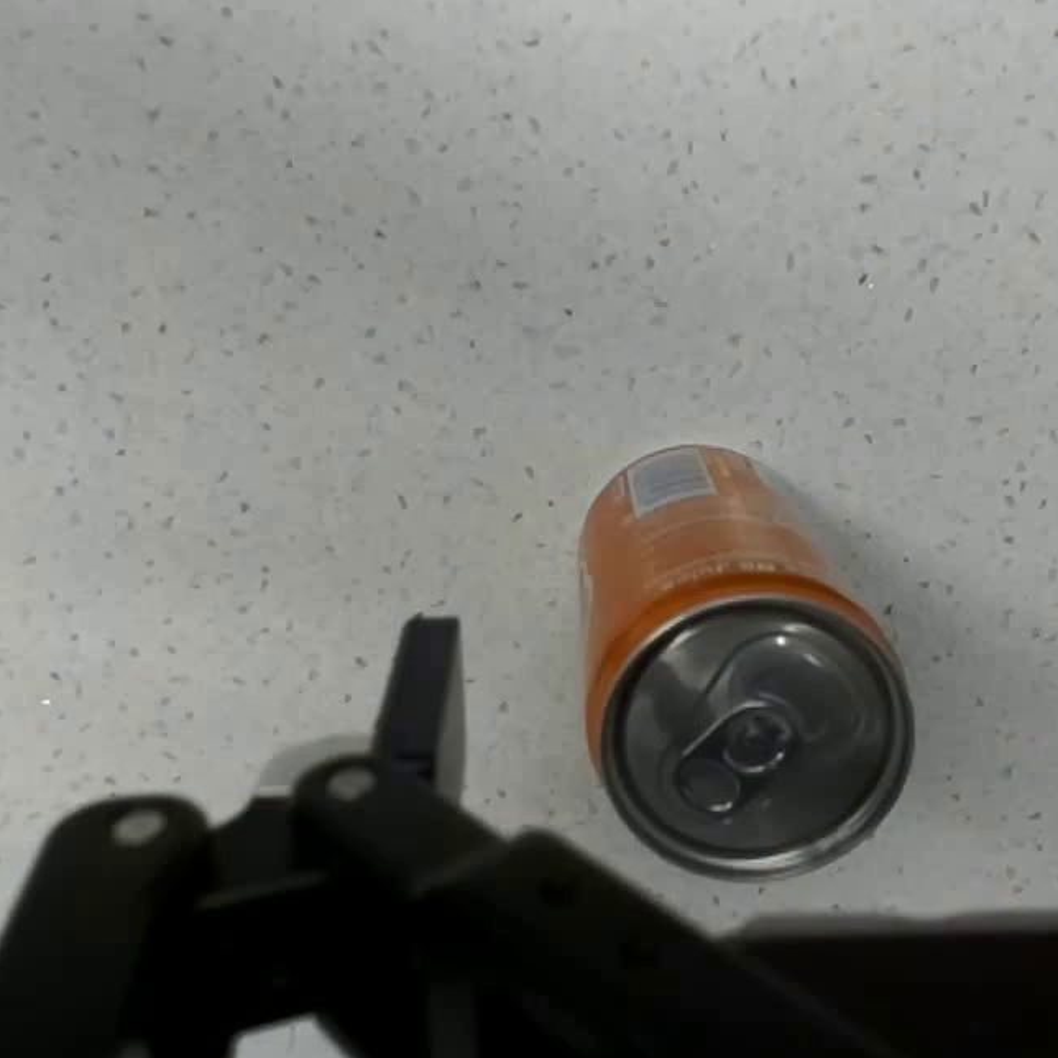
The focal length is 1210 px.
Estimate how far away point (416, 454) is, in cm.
29.7
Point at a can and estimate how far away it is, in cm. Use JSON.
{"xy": [749, 713], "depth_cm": 20.7}
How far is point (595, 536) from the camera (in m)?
0.267
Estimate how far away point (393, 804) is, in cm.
11.3
